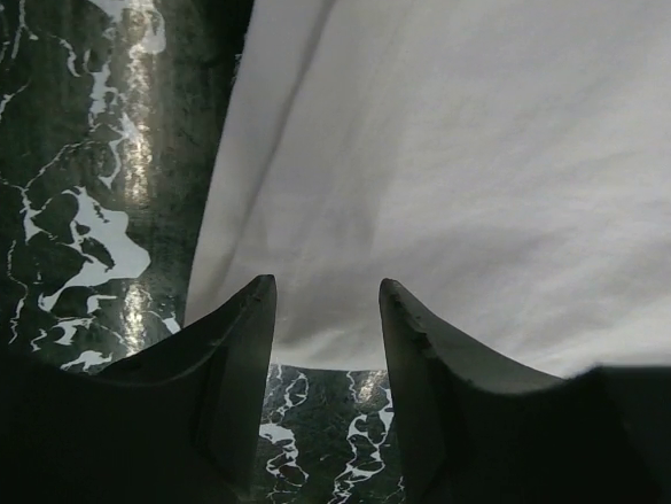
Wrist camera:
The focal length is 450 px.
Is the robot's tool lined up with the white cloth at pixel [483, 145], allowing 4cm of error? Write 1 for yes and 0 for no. 0
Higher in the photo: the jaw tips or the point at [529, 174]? the point at [529, 174]
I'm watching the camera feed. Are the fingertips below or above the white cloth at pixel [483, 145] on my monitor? below
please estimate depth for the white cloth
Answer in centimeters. about 15.1cm
